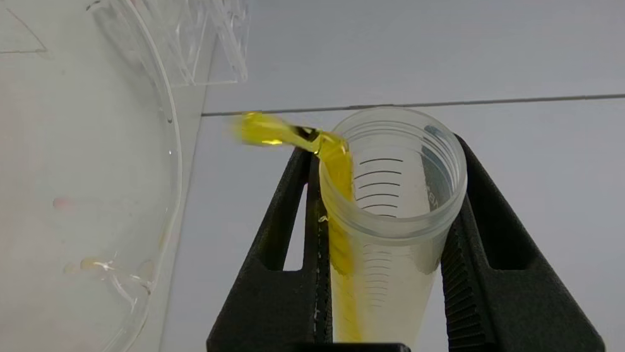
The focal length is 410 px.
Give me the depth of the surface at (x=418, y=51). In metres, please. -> around 0.414 metres
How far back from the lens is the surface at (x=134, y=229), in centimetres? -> around 29.9 centimetres
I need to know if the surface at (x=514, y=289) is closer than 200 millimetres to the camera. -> yes
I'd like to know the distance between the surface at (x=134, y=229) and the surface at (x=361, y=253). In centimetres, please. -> around 24.6 centimetres
